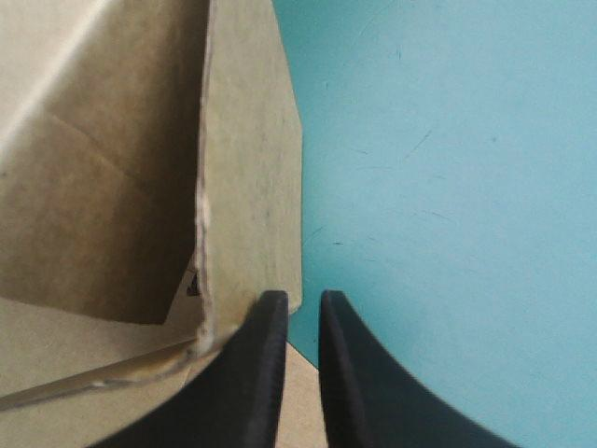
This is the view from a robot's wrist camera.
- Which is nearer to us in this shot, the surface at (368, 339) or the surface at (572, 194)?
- The surface at (368, 339)
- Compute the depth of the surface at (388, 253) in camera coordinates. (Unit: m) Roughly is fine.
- ~0.26 m
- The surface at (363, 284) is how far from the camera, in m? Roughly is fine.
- ~0.26 m
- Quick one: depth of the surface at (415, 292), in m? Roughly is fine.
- ~0.25 m
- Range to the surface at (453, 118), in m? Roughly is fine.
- ~0.27 m
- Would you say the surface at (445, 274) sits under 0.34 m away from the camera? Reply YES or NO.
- YES
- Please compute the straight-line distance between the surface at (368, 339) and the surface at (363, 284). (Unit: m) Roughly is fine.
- ~0.17 m
